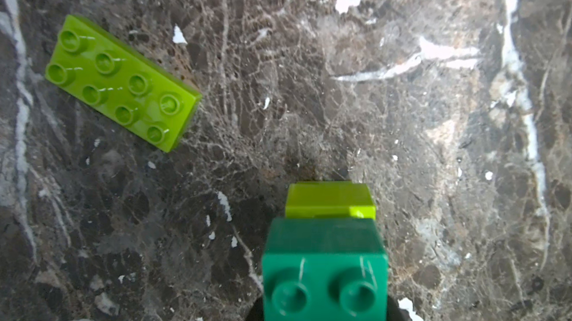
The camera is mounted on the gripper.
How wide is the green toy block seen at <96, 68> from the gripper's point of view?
~1.3 in
